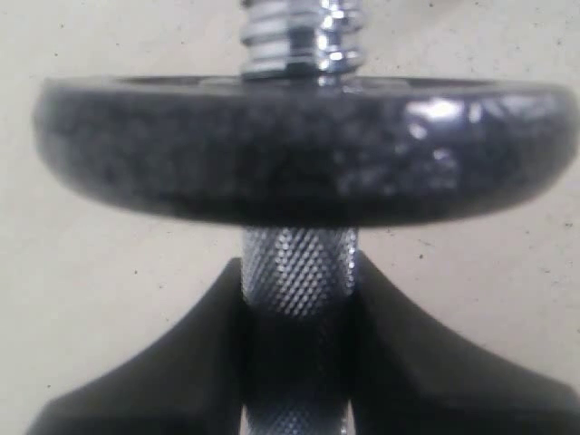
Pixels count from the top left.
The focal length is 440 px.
[request] Find the knurled dumbbell bar and give the pixel. Write "N/A" for anything that's not in the picture.
[reply] (299,273)
[request] How far from the camera would you say the surface at (317,263) is, in mm?
[reply] About 94 mm.
